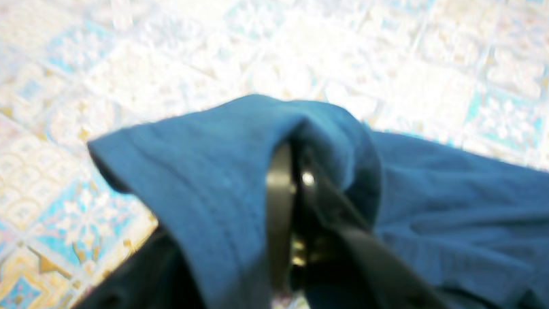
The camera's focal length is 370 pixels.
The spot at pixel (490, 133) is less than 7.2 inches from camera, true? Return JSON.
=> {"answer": false}
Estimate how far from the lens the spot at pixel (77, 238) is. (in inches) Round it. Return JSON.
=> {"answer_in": 14}
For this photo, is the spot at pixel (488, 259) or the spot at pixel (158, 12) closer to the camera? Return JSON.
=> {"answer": "spot at pixel (488, 259)"}
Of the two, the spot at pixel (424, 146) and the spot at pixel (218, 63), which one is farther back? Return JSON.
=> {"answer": "spot at pixel (218, 63)"}
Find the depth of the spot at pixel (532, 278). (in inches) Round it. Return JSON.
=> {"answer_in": 12}
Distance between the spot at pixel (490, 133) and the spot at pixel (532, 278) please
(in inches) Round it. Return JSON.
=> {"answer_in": 7}
